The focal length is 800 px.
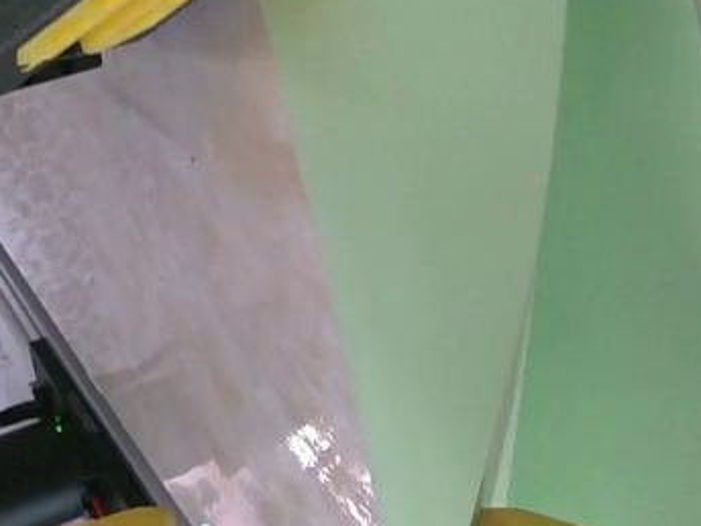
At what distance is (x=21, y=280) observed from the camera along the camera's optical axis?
54.9cm

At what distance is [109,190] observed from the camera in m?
0.31

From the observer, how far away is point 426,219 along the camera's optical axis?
146mm

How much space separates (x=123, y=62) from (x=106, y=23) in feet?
0.37

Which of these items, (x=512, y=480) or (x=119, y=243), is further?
(x=119, y=243)

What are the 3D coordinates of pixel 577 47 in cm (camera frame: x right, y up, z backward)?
(3.0, 2.9, -10.8)

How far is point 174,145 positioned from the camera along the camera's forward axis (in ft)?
0.79

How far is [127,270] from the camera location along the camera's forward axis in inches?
12.57

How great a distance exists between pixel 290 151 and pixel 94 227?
192mm

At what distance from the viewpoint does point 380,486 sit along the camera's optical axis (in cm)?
18.9

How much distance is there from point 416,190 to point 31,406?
0.41 m

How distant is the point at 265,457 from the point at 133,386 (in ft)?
0.45

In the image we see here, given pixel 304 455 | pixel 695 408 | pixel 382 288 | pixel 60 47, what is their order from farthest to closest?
pixel 304 455
pixel 382 288
pixel 60 47
pixel 695 408

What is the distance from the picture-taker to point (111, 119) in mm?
285

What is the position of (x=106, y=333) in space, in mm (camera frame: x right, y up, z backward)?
(-116, -33, -379)

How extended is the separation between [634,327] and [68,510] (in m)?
0.41

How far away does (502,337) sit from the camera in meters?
0.14

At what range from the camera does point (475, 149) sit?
0.13 metres

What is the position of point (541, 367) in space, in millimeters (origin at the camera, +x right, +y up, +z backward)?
(31, -17, -132)

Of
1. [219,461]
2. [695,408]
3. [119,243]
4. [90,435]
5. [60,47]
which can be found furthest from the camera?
[90,435]

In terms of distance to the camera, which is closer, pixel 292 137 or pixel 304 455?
pixel 292 137

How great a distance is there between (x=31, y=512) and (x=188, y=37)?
0.32m
